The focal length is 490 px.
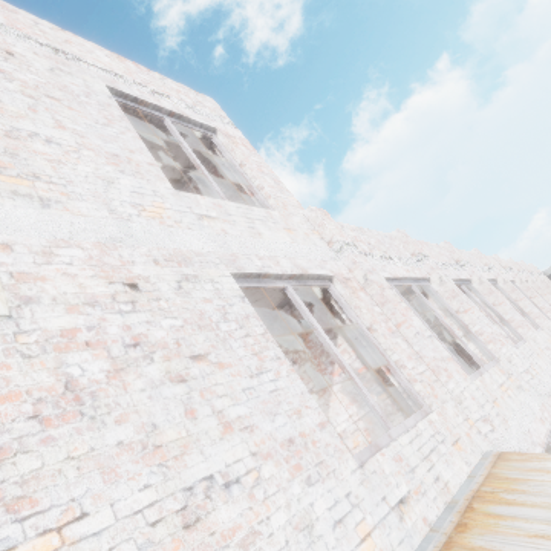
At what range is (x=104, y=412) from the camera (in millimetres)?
3002

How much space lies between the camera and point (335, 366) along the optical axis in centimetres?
797

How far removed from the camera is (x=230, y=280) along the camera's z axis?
5.20 m

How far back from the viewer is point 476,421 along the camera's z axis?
724cm

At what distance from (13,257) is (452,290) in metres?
10.3

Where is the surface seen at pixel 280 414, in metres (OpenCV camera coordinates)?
(0.02, 1.13, 4.28)

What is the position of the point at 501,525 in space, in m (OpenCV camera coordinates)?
(1.87, 2.08, 4.68)

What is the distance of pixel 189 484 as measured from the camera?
312 cm

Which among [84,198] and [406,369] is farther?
[406,369]

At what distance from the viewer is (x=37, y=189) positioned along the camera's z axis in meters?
3.92

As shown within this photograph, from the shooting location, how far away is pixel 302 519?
11.9 feet

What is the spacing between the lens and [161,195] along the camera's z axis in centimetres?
542

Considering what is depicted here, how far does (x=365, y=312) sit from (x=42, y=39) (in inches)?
234

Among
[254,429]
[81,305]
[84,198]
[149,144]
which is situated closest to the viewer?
[81,305]

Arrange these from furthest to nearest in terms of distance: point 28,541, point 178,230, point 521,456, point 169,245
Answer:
point 521,456 > point 178,230 > point 169,245 > point 28,541

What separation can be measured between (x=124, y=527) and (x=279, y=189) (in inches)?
266

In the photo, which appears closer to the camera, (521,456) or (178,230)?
(178,230)

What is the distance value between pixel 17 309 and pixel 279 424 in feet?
7.36

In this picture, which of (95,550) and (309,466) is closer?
(95,550)

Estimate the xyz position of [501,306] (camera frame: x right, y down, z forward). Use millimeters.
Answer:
(6514, 808, 15435)

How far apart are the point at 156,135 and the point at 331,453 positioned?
618 cm

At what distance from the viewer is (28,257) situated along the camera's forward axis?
3351mm

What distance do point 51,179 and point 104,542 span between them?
2.95 meters
